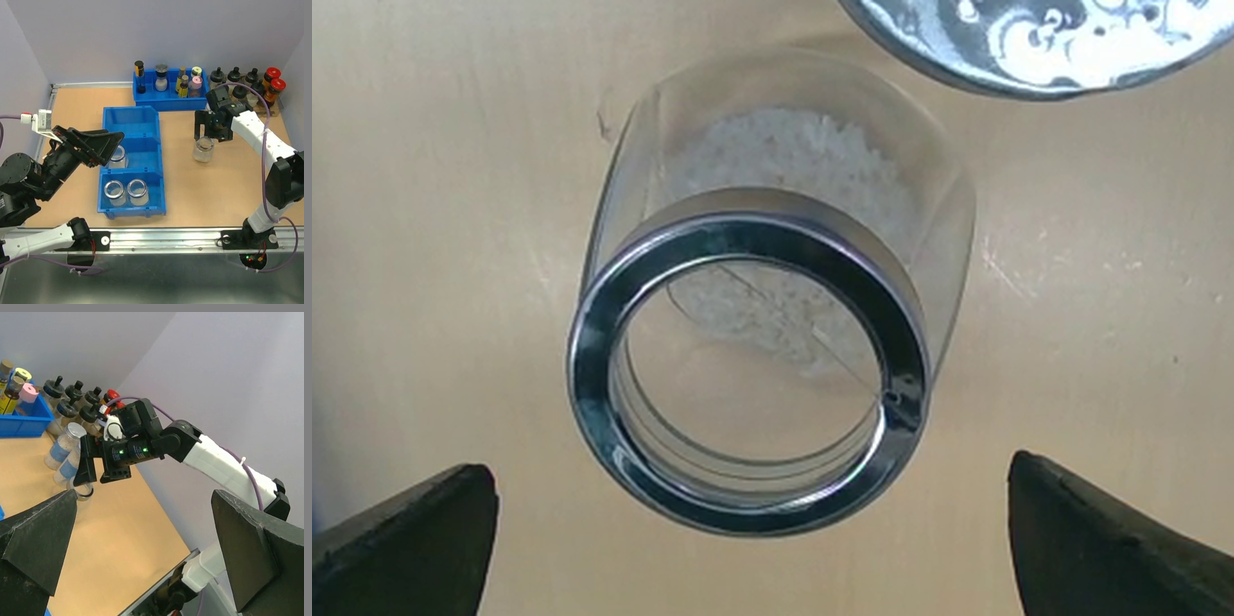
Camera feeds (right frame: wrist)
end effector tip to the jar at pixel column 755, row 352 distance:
5.1 in
